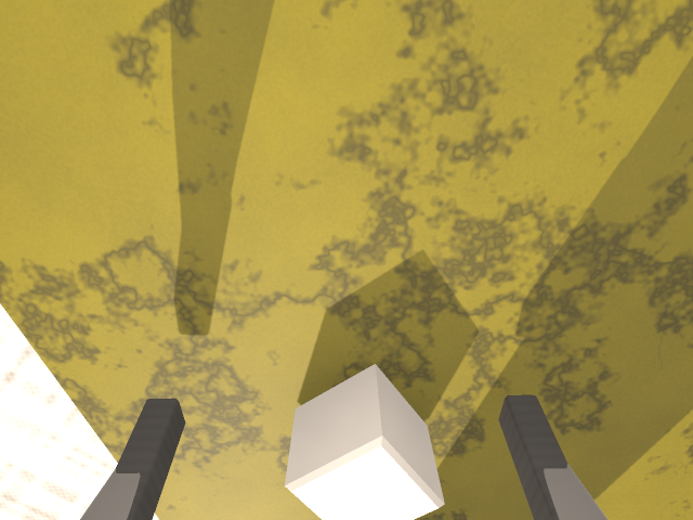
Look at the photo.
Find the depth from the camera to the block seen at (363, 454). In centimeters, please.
Approximately 9.8cm.
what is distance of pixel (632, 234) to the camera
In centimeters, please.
Approximately 10.6cm.
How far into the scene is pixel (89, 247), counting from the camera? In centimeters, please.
Approximately 10.7cm.
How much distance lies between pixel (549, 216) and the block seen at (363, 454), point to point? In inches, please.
Approximately 2.7in.
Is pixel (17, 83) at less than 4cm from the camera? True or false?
False.
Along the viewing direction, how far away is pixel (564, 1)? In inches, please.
Approximately 3.4in.
